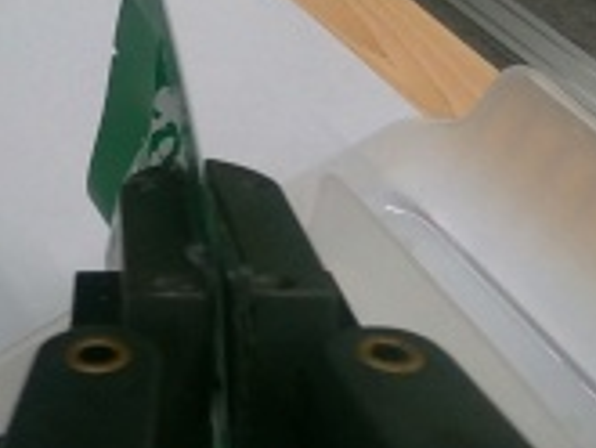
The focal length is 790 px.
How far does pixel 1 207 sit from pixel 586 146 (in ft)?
0.74

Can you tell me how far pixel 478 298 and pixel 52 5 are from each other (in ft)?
0.81

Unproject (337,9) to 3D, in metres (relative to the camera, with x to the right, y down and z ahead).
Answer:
(0.020, -0.115, 0.429)

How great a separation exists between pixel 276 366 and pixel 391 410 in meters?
0.02

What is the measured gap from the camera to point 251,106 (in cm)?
36.7

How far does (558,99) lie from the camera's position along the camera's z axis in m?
0.27

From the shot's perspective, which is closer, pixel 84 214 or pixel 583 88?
pixel 84 214

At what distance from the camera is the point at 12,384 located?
24.7 centimetres

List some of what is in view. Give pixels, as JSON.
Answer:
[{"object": "thin green packet", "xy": [142, 59]}]

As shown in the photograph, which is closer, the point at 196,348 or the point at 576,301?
the point at 196,348

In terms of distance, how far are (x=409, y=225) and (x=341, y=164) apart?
1.91 inches

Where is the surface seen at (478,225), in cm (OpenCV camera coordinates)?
(6.7, 0.0, 32.4)

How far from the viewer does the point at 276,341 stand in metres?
0.08

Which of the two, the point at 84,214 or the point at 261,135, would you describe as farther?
the point at 261,135

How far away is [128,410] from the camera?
0.06m

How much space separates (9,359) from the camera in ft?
0.80

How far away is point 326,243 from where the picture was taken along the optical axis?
1.007 ft

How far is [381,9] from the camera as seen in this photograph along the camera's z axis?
433 millimetres
